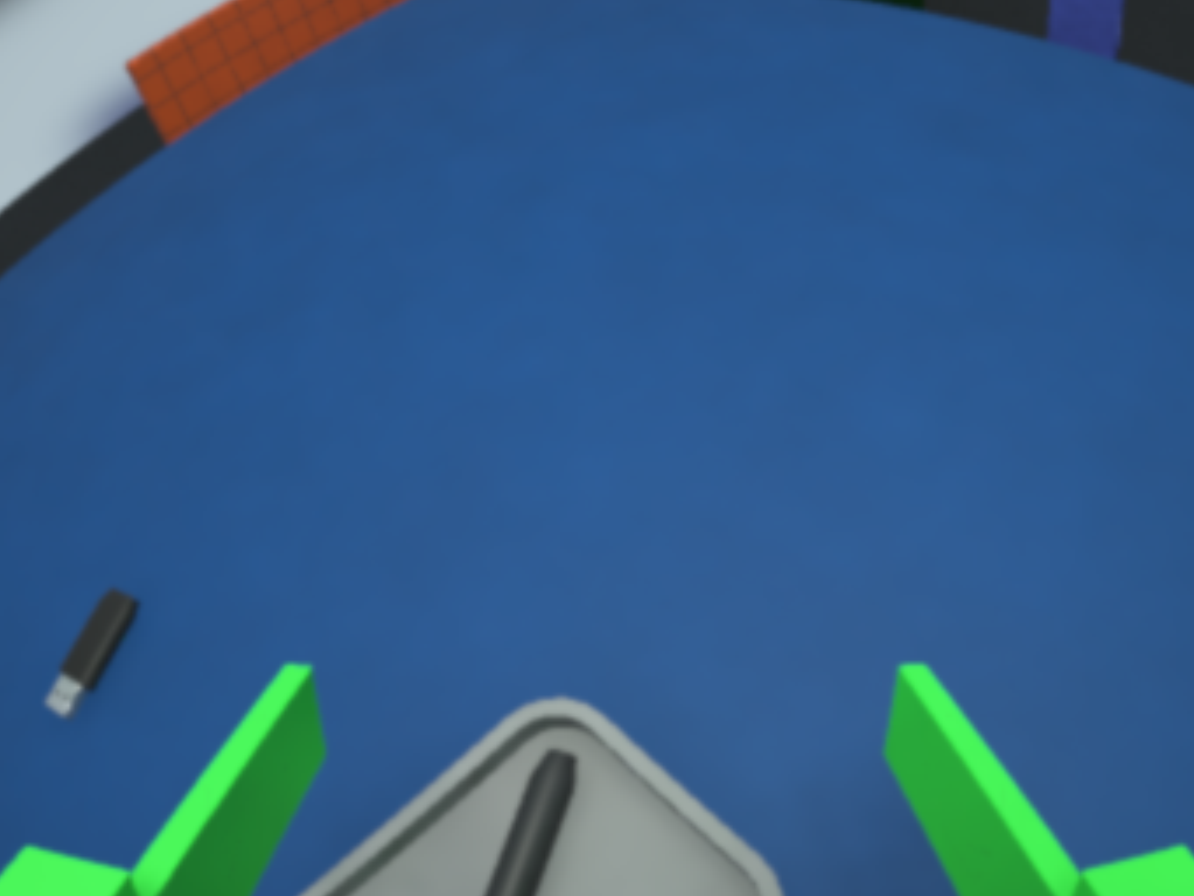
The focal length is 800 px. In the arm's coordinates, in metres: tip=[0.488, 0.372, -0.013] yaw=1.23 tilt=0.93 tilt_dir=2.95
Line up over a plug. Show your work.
Plug: at (512, 887)
Where the gripper would land if it went straight down: (652, 800)
Gap right in the image ≈ -0.029 m
Gap up in the image ≈ -0.021 m
Image right, in the arm's axes = (cos(yaw), sin(yaw)) = (cos(1.23), sin(1.23)) = (0.334, 0.942)
Image up, in the arm's axes = (-sin(yaw), cos(yaw)) = (-0.942, 0.334)
Move = gap right × image right + gap up × image up = -0.029 × (0.334, 0.942) + (-0.021) × (-0.942, 0.334) = (0.010, -0.034) m
Goal = tip + move = (0.488, 0.372) + (0.010, -0.034) = (0.498, 0.338) m
Distance to move = √(0.010² + (-0.034)²) = 0.035 m
Lined up to begin with (within 0.02 m)? 0.035 ≥ 0.02, so no
